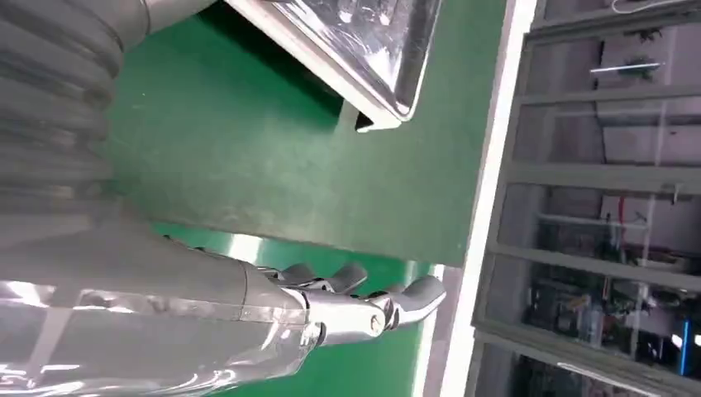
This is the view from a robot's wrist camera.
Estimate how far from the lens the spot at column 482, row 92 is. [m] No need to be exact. Roughly 0.68m from the viewpoint.
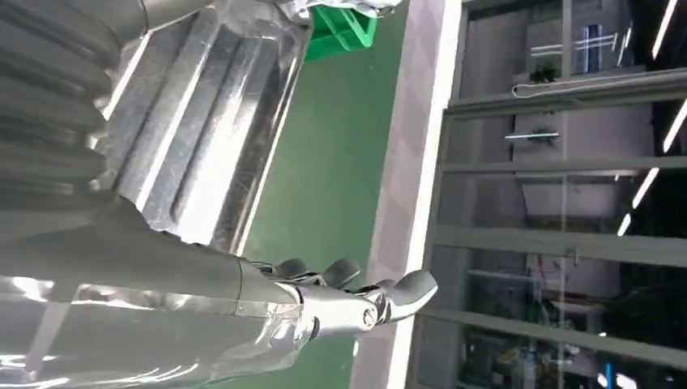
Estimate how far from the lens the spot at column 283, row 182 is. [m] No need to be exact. Roughly 0.48m from the viewpoint.
